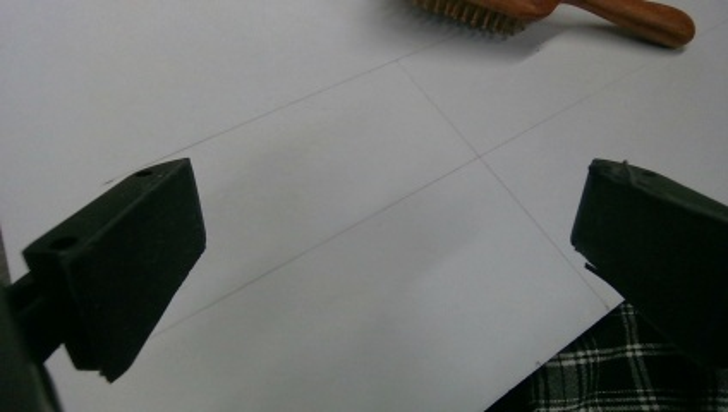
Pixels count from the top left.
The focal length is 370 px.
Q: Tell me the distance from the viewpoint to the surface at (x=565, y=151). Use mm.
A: I'd estimate 234 mm.
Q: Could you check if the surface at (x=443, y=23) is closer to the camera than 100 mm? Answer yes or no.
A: No
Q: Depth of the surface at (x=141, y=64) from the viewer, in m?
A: I'd say 0.249 m.
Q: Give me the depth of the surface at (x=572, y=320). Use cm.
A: Roughly 18.9 cm.
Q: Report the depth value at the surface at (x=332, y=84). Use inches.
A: It's roughly 9.8 in from the lens.
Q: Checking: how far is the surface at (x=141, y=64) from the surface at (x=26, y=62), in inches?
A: I'd say 2.9 in.
